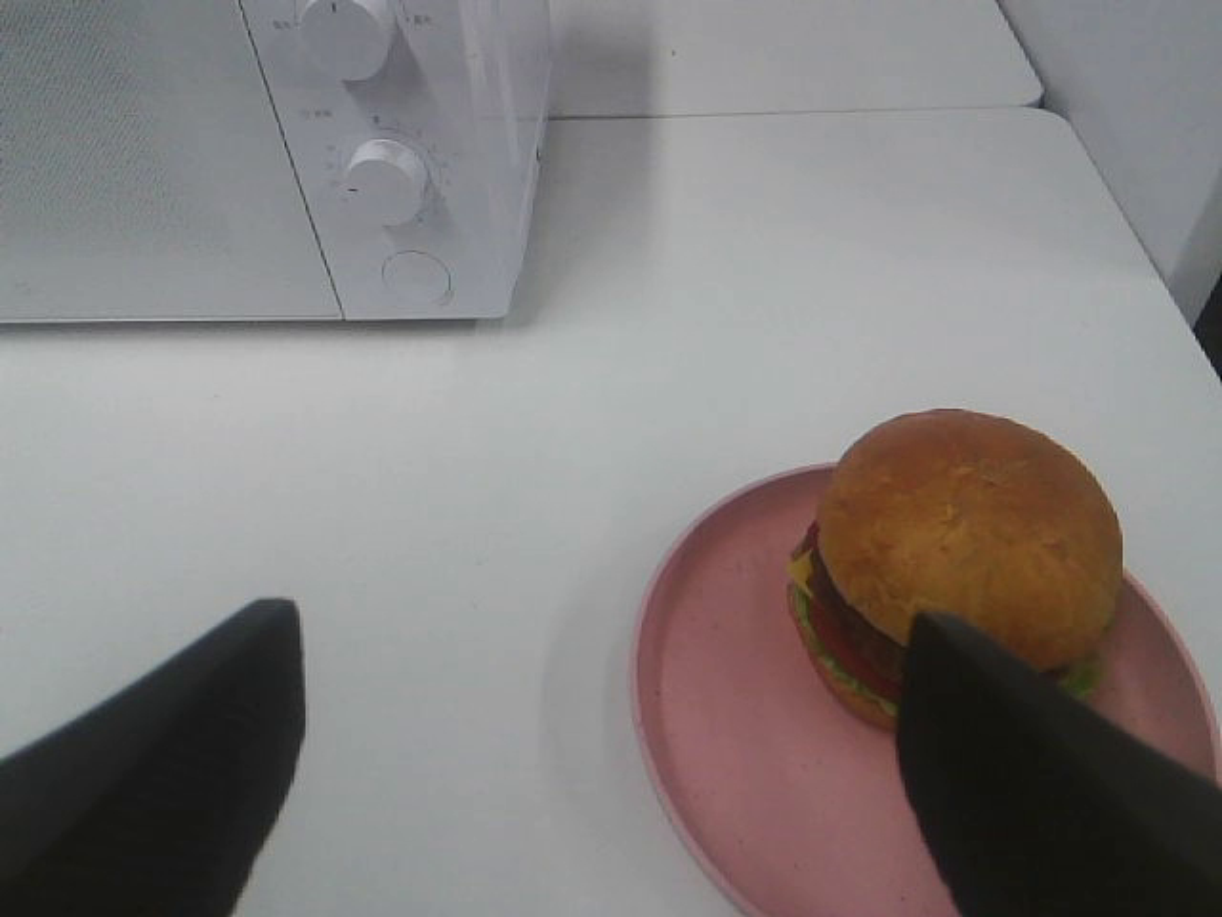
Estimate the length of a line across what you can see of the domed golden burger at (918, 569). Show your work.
Physical span ~ 11.5 cm
Edges: (789, 591), (1122, 535)
Span in the image = sqrt((1122 - 789)**2 + (591 - 535)**2) = 338 px
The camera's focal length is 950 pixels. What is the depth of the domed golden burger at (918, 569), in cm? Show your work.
Distance from the camera = focal length * physical span / span in the image = 950 * 11.5 / 338 = 32.3 cm
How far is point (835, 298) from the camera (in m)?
0.535
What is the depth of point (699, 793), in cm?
34.3
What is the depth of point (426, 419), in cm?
48.6
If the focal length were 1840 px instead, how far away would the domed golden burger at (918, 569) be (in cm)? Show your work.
Distance from the camera = focal length * physical span / span in the image = 1840 * 11.5 / 338 = 62.6 cm
